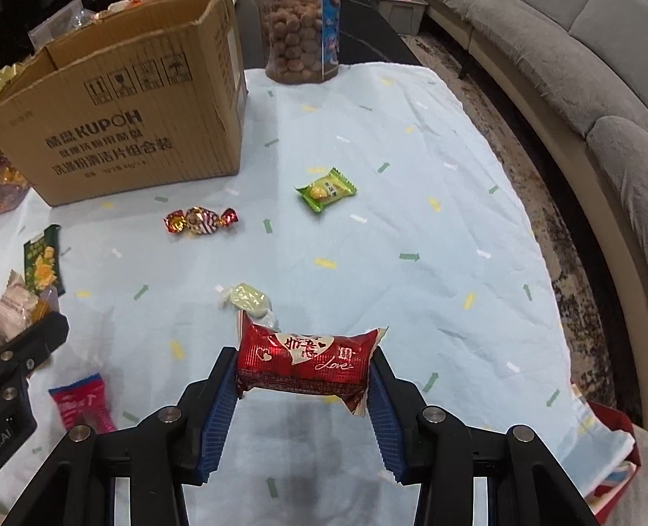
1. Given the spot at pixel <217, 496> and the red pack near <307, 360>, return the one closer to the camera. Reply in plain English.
The red pack near <307, 360> is nearer the lens.
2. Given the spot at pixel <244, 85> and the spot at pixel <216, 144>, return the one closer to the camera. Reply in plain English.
The spot at pixel <216, 144> is nearer the lens.
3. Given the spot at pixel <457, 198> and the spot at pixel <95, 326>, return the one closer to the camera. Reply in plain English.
The spot at pixel <95, 326> is nearer the lens.
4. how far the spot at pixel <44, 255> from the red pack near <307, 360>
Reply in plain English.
It's about 11.4 in.
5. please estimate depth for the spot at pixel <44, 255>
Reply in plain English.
That's 8.5 in.
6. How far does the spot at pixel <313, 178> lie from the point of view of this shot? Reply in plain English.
About 10.6 in from the camera.
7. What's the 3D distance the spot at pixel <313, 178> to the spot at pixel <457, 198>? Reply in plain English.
That's roughly 5.1 in.
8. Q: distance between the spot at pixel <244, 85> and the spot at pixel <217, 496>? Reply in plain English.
My estimate is 14.8 in.
